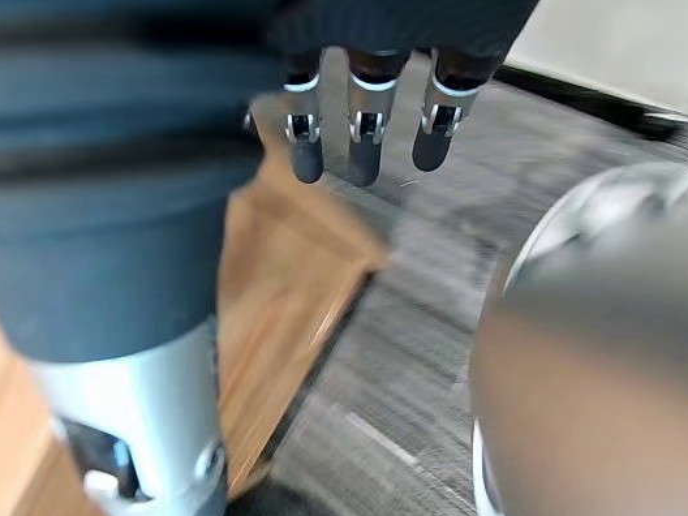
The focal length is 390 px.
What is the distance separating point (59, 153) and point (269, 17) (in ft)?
0.105

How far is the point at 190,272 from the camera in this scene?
0.217 ft

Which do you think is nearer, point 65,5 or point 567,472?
point 65,5

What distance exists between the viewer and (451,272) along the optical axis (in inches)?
24.28

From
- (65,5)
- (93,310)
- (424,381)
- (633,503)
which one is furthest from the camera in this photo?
(424,381)

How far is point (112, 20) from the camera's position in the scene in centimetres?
4.3

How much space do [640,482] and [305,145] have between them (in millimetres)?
159

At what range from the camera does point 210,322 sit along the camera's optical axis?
77 millimetres

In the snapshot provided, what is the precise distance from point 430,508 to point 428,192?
0.480m

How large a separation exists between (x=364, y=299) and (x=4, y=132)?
0.607m

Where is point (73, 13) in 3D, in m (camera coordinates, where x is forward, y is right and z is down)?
(0.041, -0.028, -0.025)

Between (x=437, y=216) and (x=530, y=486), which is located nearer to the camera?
(x=530, y=486)

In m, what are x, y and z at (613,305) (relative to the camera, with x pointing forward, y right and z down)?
(0.147, 0.101, 0.018)

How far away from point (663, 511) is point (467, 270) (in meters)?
0.522

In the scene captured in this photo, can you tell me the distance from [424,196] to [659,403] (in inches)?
21.65

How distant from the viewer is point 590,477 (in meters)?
0.119

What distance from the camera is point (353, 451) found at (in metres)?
0.609

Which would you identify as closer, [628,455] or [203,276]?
[203,276]

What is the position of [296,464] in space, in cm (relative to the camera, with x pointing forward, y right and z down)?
(62.6, -7.8, 33.7)

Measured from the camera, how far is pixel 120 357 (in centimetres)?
6.7

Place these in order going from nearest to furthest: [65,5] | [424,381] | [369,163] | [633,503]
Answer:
[65,5], [633,503], [369,163], [424,381]

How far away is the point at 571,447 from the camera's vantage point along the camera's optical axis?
0.414 ft

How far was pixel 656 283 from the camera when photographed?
0.148 m
